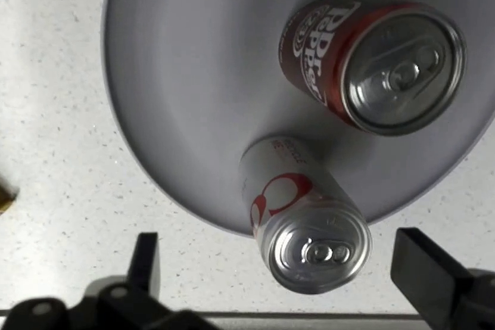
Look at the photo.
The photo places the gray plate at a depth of 28.6 cm.
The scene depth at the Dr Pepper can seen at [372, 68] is 18.2 cm.
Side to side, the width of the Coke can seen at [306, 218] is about 5.3 cm.
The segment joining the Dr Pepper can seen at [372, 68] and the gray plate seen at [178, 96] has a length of 13.5 cm.
